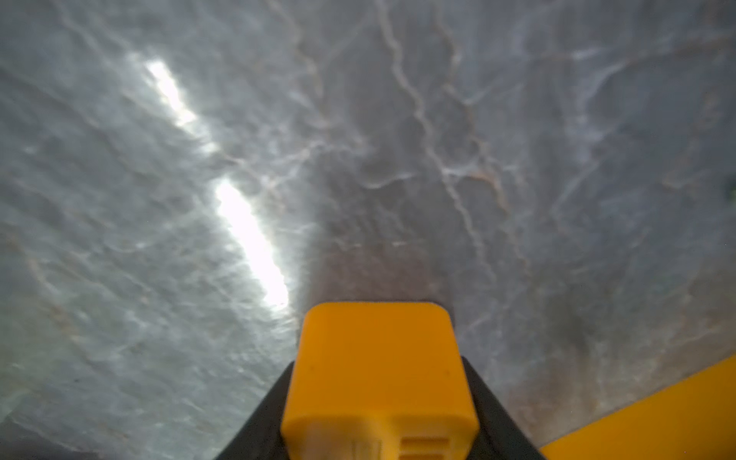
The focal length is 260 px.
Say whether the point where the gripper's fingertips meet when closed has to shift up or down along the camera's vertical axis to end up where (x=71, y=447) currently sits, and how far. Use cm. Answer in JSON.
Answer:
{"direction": "down", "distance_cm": 5.3}

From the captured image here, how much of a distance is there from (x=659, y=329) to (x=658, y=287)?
2.4 centimetres

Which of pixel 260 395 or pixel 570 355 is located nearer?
pixel 260 395

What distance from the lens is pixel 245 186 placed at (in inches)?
2.48

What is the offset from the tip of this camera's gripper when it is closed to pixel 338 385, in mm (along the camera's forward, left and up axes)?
(-28, 8, 12)

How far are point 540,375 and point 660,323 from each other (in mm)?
46

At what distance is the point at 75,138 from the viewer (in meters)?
0.056

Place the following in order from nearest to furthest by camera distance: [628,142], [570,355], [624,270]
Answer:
[628,142]
[624,270]
[570,355]

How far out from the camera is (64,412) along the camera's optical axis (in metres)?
0.112

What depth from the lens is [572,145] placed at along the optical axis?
0.061 m

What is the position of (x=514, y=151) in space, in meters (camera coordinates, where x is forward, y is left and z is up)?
(0.061, -0.034, 0.017)

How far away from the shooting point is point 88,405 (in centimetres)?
11.0

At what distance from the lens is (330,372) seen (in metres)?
0.069

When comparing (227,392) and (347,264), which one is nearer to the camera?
(347,264)

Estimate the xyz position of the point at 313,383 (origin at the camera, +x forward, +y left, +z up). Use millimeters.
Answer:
(67, 15, -38)

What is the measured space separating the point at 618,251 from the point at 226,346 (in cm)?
13.2

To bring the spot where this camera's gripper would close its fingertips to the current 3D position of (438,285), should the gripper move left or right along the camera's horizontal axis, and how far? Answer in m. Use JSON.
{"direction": "right", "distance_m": 0.021}

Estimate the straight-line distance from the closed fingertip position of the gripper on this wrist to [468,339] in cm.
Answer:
3.8

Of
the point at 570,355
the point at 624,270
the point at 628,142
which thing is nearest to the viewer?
the point at 628,142

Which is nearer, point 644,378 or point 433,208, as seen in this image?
point 433,208

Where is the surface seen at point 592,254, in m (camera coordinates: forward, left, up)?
(0.077, -0.066, -0.008)

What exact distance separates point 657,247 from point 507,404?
87 mm

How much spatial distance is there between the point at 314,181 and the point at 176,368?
9.4 centimetres

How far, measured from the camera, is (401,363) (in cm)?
7.1

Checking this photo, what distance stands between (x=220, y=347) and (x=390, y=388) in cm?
6.5

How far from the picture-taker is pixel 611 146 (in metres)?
0.061

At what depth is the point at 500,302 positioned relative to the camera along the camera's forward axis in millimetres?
86
